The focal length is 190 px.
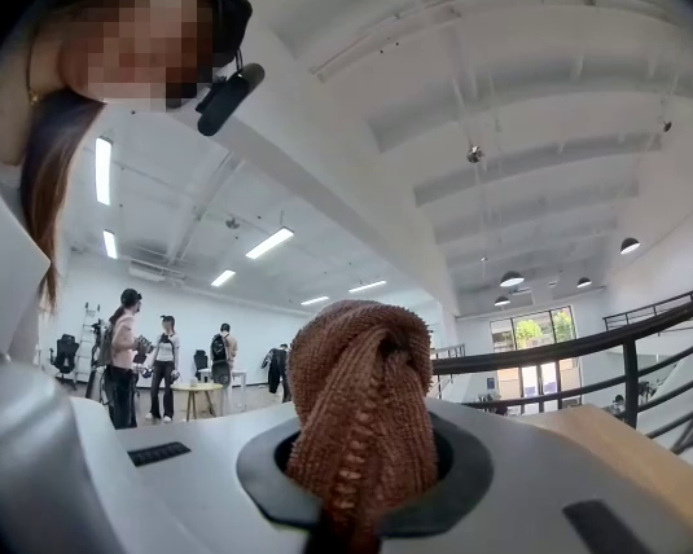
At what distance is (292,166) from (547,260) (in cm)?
705.4

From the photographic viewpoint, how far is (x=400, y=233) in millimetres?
2562

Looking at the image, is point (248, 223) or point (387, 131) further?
point (248, 223)

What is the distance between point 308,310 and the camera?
7255mm

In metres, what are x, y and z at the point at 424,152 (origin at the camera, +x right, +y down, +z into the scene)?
(1.142, -1.946, 2.614)

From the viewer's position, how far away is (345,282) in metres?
7.07

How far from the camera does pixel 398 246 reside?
2.34m

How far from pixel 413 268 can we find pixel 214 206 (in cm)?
390.4

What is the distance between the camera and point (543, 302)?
186.09 inches

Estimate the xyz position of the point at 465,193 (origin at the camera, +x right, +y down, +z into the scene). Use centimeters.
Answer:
(221.8, -163.9, 320.0)

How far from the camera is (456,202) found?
3.47 m

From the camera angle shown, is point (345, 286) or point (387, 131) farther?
point (345, 286)

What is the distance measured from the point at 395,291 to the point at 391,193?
4475mm

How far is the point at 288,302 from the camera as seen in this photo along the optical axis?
726.5 cm

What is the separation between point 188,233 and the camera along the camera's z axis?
12.951 feet

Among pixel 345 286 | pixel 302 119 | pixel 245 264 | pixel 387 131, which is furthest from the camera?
pixel 345 286

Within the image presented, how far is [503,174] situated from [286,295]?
715.6 centimetres

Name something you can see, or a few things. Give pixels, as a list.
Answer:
- cloth (363, 401)
